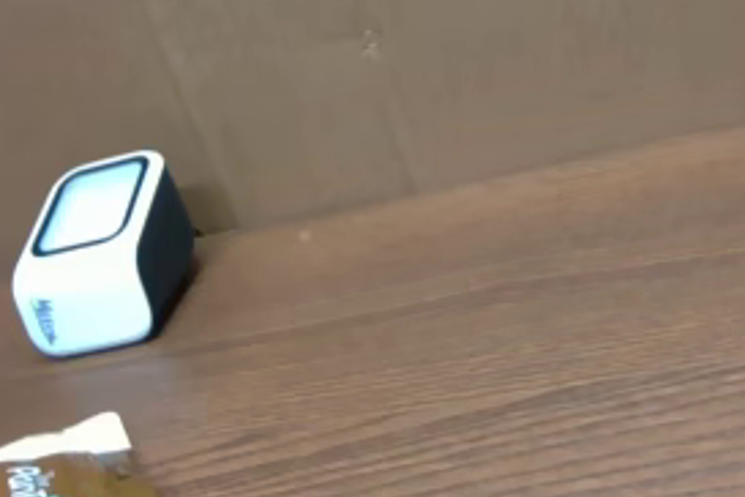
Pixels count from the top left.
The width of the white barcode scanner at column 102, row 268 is 11.7 cm.
